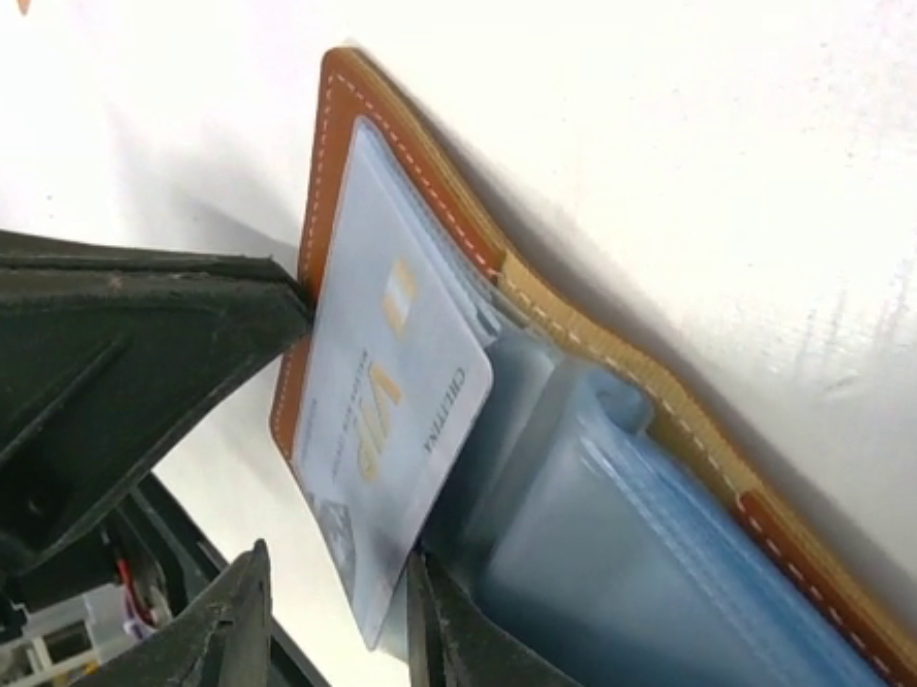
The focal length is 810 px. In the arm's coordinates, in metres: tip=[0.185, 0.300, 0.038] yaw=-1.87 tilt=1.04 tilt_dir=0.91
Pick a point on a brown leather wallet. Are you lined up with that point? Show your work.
Brown leather wallet: at (354, 87)
Going straight down, the gripper lands at: (379, 554)
Error right in the picture ≈ -0.023 m
Error up in the picture ≈ 0.078 m
Picture right, in the arm's axes = (cos(yaw), sin(yaw)) = (cos(-1.87), sin(-1.87)) = (-0.295, -0.956)
Picture up, in the arm's axes = (-sin(yaw), cos(yaw)) = (0.956, -0.295)
Move = error right × picture right + error up × picture up = -0.023 × (-0.295, -0.956) + 0.078 × (0.956, -0.295) = (0.081, -0.001) m
Target = tip + move = (0.185, 0.300) + (0.081, -0.001) = (0.266, 0.299) m
Length of the move = √(0.081² + (-0.001)²) = 0.081 m
Lined up (within 0.02 m)? 0.081 ≥ 0.02, so no
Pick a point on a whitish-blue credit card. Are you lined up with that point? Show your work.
Whitish-blue credit card: at (399, 376)
Going straight down, the gripper lands at: (379, 554)
Error right in the picture ≈ 0.003 m
Error up in the picture ≈ 0.038 m
Picture right, in the arm's axes = (cos(yaw), sin(yaw)) = (cos(-1.87), sin(-1.87)) = (-0.295, -0.956)
Picture up, in the arm's axes = (-sin(yaw), cos(yaw)) = (0.956, -0.295)
Move = error right × picture right + error up × picture up = 0.003 × (-0.295, -0.956) + 0.038 × (0.956, -0.295) = (0.035, -0.014) m
Target = tip + move = (0.185, 0.300) + (0.035, -0.014) = (0.220, 0.286) m
Length of the move = √(0.035² + (-0.014)²) = 0.038 m
Lined up (within 0.02 m)? 0.038 ≥ 0.02, so no
